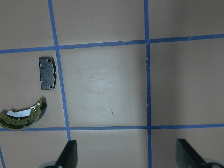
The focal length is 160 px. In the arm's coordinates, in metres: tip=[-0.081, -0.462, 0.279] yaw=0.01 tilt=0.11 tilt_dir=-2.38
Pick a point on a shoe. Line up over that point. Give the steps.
Shoe: pixel (27, 121)
Spot straight below the gripper: (126, 85)
Offset right in the picture ≈ -0.289 m
Offset up in the picture ≈ -0.104 m
Picture right, in the arm's axes = (cos(yaw), sin(yaw)) = (cos(0.01), sin(0.01)) = (1.000, 0.010)
Picture up, in the arm's axes = (-sin(yaw), cos(yaw)) = (-0.010, 1.000)
Move = offset right × picture right + offset up × picture up = -0.289 × (1.000, 0.010) + (-0.104) × (-0.010, 1.000) = (-0.288, -0.107) m
Target = tip + move = (-0.081, -0.462) + (-0.288, -0.107) = (-0.369, -0.569) m
Length of the move = √((-0.288)² + (-0.107)²) = 0.307 m
Lined up before moving (within 0.02 m)? 0.307 ≥ 0.02, so no
